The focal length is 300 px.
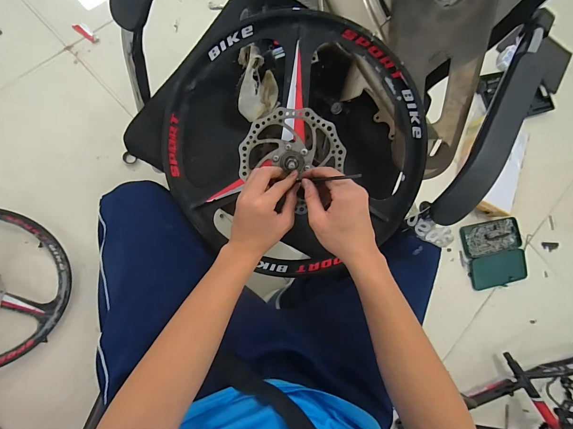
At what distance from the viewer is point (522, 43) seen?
0.476 m

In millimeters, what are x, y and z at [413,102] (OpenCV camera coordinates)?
(189, -168, 448)

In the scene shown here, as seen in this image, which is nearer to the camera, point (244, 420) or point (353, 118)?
point (244, 420)

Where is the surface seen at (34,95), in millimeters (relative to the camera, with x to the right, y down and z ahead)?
(-779, -369, 900)

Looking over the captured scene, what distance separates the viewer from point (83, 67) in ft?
2.999

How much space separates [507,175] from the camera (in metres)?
1.159

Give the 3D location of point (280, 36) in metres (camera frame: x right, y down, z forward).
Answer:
(-0.009, -0.263, 0.437)

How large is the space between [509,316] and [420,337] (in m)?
1.313

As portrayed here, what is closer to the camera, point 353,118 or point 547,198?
point 353,118

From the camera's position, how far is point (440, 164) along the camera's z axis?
0.528 metres

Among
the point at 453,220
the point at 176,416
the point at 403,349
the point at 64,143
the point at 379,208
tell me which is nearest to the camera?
the point at 176,416

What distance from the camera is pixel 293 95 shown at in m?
0.454

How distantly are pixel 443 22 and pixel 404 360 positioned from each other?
460mm

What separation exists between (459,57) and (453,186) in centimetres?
20.5

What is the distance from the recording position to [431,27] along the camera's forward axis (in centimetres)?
43.3

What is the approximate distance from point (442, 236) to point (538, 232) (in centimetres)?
116.1

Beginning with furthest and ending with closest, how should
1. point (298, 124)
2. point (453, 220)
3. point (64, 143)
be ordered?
1. point (64, 143)
2. point (298, 124)
3. point (453, 220)

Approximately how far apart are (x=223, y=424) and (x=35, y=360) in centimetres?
77.6

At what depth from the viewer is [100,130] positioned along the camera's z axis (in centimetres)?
90.4

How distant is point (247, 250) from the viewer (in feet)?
1.291

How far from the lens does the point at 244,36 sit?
431mm

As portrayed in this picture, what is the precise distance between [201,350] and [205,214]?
235 millimetres

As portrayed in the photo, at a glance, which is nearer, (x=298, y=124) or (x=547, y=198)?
(x=298, y=124)
